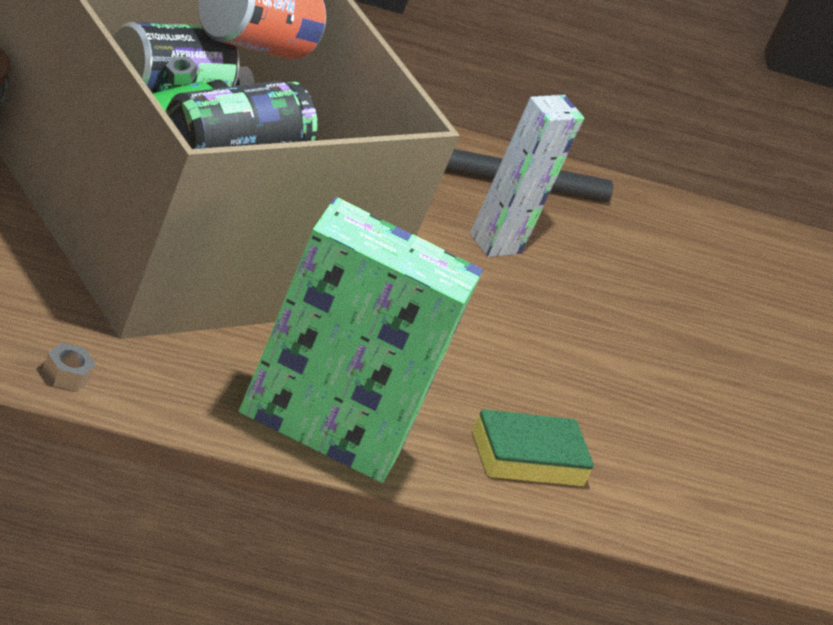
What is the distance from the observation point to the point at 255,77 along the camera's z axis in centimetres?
324.5

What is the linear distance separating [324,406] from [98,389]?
0.671ft

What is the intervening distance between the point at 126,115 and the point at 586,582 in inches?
66.06

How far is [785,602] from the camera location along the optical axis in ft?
9.743

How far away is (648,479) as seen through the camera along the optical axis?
9.978ft

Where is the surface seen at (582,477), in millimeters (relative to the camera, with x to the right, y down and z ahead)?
(157, 156, 2988)

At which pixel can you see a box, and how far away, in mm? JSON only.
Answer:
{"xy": [359, 338], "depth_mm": 2826}

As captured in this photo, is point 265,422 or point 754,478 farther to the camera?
point 754,478

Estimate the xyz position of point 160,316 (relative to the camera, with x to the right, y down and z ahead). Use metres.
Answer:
(-0.238, 0.004, 2.940)

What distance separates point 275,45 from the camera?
3.053m

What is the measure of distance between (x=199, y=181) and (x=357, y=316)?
0.617 feet

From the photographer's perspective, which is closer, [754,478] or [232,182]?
[232,182]

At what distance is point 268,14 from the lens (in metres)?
3.019

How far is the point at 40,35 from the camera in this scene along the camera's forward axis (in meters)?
3.003

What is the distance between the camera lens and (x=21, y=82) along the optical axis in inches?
119.73

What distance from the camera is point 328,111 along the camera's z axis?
314.2cm

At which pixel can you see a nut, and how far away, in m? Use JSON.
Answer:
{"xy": [68, 367], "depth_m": 2.843}

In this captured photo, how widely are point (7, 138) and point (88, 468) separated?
120.7 cm
